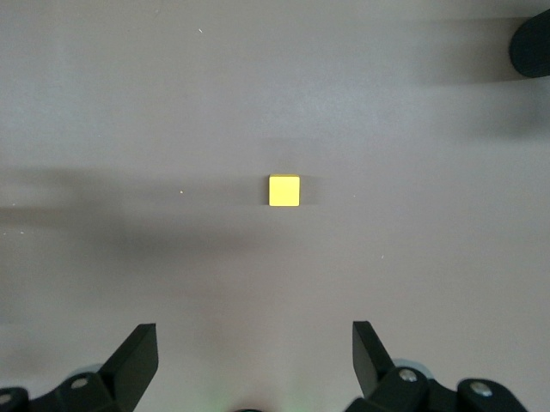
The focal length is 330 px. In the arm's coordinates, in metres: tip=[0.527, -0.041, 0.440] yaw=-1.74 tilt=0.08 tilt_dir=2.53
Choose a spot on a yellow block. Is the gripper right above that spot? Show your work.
Yellow block: at (284, 190)
Spot straight below the gripper: (276, 198)
Gap right in the image ≈ 0.015 m
Gap up in the image ≈ 0.015 m
Image right, in the arm's axes = (cos(yaw), sin(yaw)) = (cos(-1.74), sin(-1.74)) = (-0.168, -0.986)
Image up, in the arm's axes = (-sin(yaw), cos(yaw)) = (0.986, -0.168)
Move = gap right × image right + gap up × image up = 0.015 × (-0.168, -0.986) + 0.015 × (0.986, -0.168) = (0.012, -0.017) m
Target = tip + move = (0.527, -0.041) + (0.012, -0.017) = (0.539, -0.058) m
Distance to move = √(0.012² + (-0.017)²) = 0.021 m
Lined up (within 0.02 m)? 0.021 ≥ 0.02, so no
